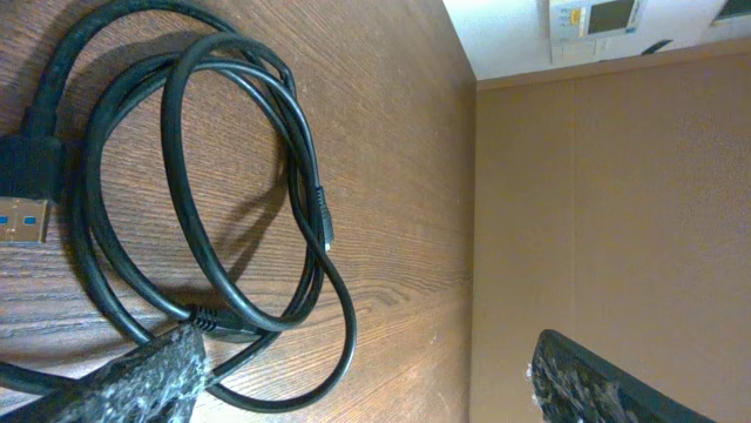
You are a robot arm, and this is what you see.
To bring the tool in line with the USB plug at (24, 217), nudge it left.
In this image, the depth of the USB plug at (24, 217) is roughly 0.112 metres.
